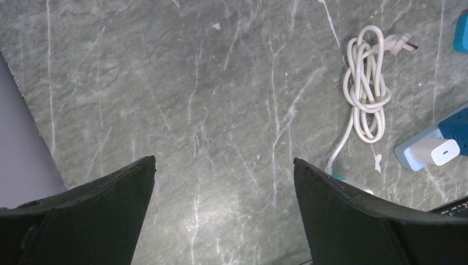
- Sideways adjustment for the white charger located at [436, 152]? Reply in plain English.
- 0.305 metres to the right, approximately.
